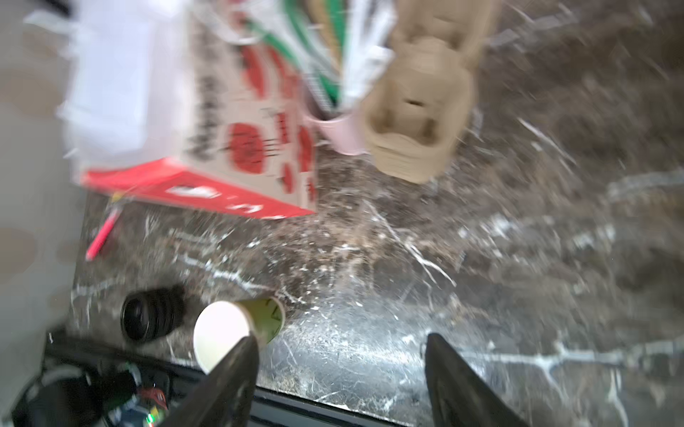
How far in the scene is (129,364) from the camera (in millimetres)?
477

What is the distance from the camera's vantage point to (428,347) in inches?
3.61

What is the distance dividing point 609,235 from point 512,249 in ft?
0.342

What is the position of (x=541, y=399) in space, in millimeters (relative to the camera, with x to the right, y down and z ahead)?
(245, 214, 292)

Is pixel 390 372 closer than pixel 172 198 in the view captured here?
No

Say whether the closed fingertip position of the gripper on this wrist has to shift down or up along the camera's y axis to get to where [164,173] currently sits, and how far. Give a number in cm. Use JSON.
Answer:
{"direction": "up", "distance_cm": 7.7}

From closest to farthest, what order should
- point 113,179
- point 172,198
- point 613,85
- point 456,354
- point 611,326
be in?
point 456,354, point 113,179, point 172,198, point 611,326, point 613,85

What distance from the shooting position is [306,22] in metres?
0.275

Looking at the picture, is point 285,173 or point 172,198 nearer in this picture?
point 172,198

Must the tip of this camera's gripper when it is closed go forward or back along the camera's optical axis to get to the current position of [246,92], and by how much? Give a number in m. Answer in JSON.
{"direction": "forward", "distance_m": 0.135}

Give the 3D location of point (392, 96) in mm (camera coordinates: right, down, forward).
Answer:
(61, -128, 284)

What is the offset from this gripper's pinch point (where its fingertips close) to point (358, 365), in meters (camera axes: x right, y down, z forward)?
(0.025, 0.165, 0.265)

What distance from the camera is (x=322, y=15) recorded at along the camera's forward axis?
0.891 ft

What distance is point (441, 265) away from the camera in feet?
1.125

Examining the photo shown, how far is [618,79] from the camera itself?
308 mm

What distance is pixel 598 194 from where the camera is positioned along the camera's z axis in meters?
0.300

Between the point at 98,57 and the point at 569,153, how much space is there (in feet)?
1.755

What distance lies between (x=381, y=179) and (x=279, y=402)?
37.5 centimetres

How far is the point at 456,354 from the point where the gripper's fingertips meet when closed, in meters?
0.041

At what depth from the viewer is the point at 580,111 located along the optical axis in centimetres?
31.6

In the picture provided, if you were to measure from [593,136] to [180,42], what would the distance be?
0.463 metres

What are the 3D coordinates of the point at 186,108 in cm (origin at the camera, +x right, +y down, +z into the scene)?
(-10.9, -6.8, 16.9)

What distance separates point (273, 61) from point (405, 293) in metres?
0.341

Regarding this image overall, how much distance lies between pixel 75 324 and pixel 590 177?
39.62 inches

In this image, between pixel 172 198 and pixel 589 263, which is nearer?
pixel 172 198

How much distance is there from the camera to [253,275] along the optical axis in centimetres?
42.9

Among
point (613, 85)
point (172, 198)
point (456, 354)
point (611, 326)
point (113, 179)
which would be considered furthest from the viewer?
point (613, 85)
